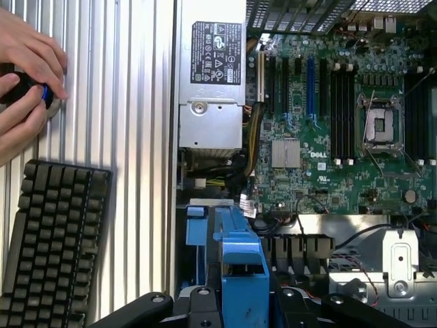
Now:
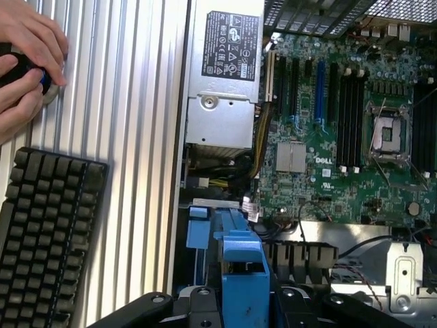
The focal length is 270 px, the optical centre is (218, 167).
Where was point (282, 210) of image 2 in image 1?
[280, 205]
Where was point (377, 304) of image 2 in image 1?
[372, 290]
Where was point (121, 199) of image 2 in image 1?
[126, 203]
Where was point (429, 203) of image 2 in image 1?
[425, 190]
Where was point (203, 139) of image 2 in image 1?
[196, 143]
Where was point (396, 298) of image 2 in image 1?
[394, 284]
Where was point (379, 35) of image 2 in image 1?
[366, 28]
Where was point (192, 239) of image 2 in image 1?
[191, 237]
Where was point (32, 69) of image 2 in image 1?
[33, 86]
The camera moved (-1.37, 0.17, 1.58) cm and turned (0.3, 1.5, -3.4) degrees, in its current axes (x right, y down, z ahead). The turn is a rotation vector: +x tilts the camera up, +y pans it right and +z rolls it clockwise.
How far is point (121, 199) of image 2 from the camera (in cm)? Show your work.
In image 1: (126, 203)
Lens distortion: small
Corrected for the turn = (126, 203) rotated by (-0.3, -1.5, 3.4) degrees = (116, 199)
Disparity in x = 116 − 121 = -5 px, too small to triangulate
Estimated depth ≈ 39.9 cm
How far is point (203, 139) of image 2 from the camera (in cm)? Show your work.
In image 1: (196, 143)
Lens distortion: small
Corrected for the turn = (196, 143) rotated by (-0.3, -1.5, 3.4) degrees = (190, 143)
Disparity in x = 190 − 203 = -13 px
Pixels from centre = 190 − 218 = -28 px
Depth = (focal length × move right − pixels from centre × move ahead) ÷ disparity = (270 × (-1.37) − (-28) × 1.58) ÷ (-13) = (-369.9 − (-44.24)) ÷ (-13) = -325.66 ÷ (-13) = 25.1 cm
